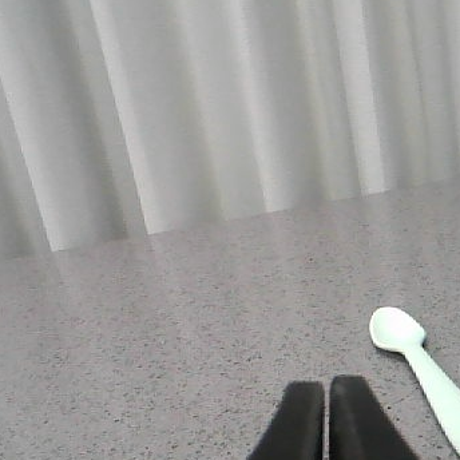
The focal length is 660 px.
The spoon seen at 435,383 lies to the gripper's right.
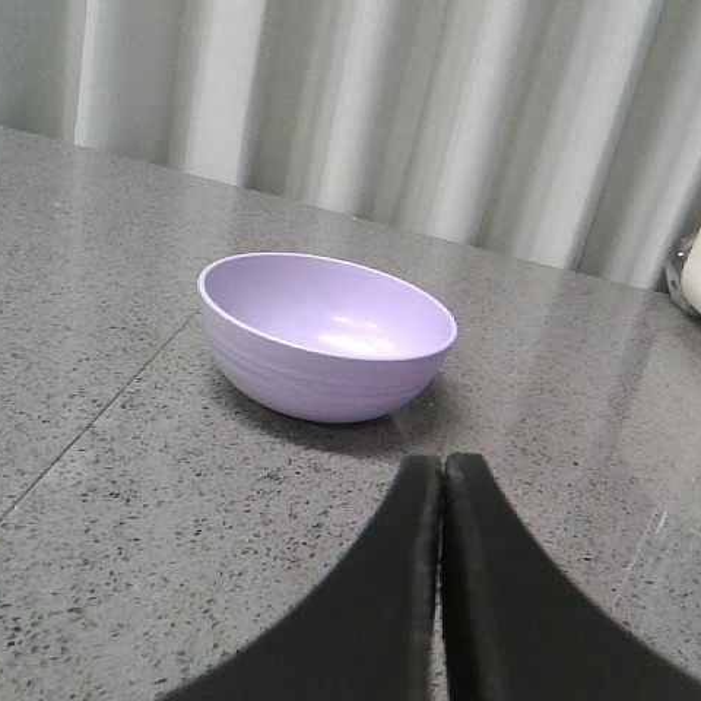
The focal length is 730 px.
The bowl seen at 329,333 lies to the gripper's left.
